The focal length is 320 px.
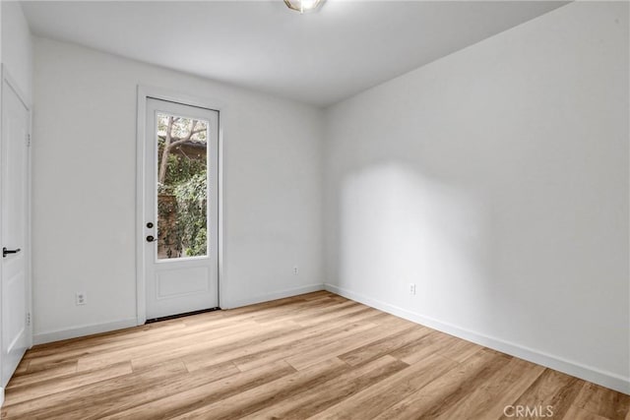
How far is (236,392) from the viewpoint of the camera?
84.4 inches

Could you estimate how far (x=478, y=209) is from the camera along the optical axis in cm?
295

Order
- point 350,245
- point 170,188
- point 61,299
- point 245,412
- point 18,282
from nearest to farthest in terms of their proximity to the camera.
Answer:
point 245,412 → point 18,282 → point 61,299 → point 170,188 → point 350,245

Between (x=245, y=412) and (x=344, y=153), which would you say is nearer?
(x=245, y=412)

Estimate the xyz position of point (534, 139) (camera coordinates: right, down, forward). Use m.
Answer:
(1.80, -0.58, 2.59)

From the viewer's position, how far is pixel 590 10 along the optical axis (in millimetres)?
2309

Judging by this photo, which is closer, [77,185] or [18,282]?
[18,282]

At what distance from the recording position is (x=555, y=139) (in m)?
2.47

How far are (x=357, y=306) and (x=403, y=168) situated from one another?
1.83 m

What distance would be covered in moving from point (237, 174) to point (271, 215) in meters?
0.73

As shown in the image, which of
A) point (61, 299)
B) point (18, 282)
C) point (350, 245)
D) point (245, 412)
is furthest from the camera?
point (350, 245)

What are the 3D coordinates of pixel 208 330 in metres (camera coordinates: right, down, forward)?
(-1.10, 1.24, 3.24)

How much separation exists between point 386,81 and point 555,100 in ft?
6.12

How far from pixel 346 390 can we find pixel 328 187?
3059 mm

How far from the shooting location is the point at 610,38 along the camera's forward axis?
223 centimetres

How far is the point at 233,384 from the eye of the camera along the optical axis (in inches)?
88.7

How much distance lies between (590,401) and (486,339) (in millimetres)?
840

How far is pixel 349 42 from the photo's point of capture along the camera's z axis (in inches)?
117

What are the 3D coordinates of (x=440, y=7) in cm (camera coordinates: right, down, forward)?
(98, -158, 246)

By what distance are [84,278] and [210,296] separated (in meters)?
1.33

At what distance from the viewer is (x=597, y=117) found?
2.28 metres

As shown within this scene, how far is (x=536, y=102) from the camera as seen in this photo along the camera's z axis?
8.46 ft

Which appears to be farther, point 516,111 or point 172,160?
point 172,160
